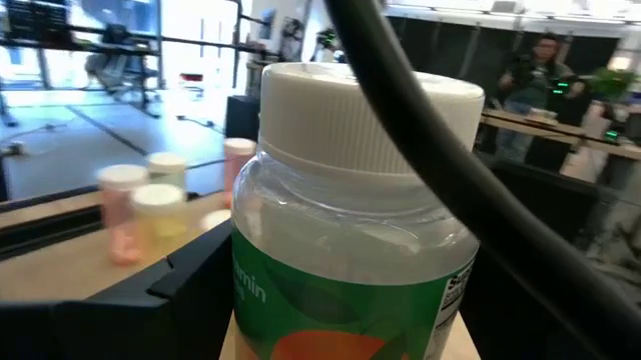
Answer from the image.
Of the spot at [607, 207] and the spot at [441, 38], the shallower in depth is the spot at [607, 207].
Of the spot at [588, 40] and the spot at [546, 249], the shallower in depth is the spot at [546, 249].
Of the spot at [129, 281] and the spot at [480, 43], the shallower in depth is the spot at [129, 281].
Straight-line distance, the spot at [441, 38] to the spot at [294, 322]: 4.78m.
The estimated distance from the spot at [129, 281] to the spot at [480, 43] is 4.64m.
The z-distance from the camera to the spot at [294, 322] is 0.06m.
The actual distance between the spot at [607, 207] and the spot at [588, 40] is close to 2.21m.
